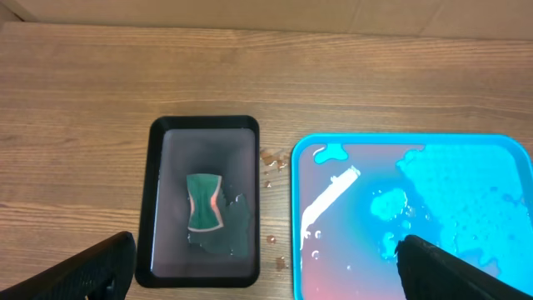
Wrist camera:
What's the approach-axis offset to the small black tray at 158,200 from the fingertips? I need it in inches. 12.1
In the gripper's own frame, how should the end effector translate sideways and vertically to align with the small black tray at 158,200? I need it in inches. 7.4 to the left, 8.2 down
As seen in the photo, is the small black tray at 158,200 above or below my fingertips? above
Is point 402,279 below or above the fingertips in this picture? below
